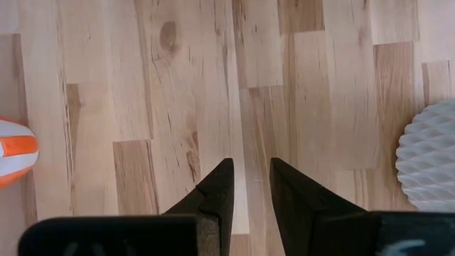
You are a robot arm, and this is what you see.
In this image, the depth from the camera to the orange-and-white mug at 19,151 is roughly 17.2 cm.
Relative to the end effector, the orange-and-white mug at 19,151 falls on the left.
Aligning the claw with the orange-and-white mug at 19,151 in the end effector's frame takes 17.0 cm to the left and 2.1 cm down.
